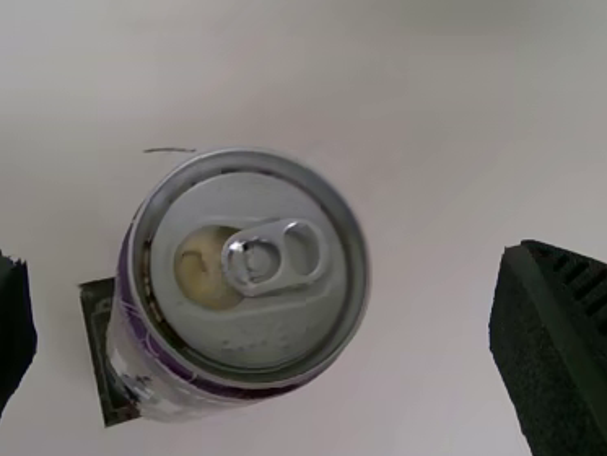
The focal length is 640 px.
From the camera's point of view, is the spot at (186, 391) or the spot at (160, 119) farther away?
spot at (160, 119)
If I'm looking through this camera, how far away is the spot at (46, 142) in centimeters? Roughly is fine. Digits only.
29
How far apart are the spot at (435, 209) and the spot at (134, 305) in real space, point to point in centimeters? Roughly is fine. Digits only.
23
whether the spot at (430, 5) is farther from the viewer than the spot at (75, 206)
Yes
